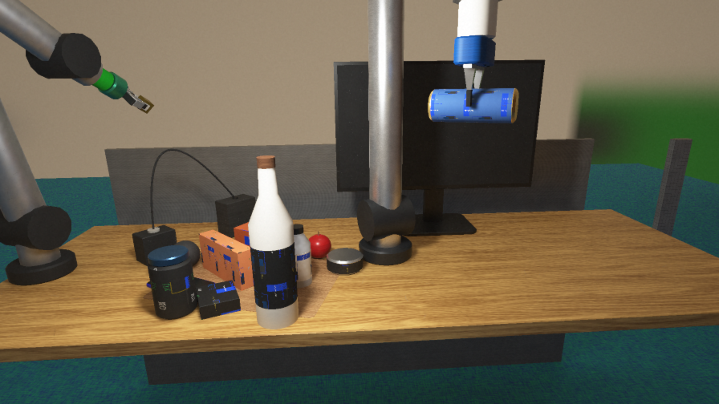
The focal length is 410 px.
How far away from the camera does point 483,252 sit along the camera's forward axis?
103.5 cm

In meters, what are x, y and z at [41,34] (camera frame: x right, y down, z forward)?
(-0.672, -0.355, 0.861)

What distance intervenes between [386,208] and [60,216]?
29.07 inches

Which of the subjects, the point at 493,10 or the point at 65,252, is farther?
the point at 65,252

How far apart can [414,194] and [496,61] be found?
537mm

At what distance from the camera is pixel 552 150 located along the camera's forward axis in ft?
4.78

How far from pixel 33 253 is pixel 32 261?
1.9 cm

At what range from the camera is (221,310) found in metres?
0.76

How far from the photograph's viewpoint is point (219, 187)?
141.3 centimetres

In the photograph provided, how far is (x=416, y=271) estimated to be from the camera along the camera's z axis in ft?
3.07

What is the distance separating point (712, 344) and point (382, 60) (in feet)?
6.67

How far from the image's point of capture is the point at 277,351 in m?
1.61

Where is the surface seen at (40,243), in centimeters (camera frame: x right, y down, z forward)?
(-69.0, 8.9, 88.2)

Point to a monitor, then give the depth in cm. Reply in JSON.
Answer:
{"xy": [440, 143], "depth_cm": 115.6}

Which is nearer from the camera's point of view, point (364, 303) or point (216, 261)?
point (364, 303)

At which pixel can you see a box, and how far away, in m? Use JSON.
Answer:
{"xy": [226, 258], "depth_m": 0.869}

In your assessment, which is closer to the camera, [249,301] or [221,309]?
[221,309]

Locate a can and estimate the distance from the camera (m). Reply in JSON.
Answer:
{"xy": [480, 109], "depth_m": 0.628}

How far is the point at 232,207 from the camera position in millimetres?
1132

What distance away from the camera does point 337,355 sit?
64.45 inches
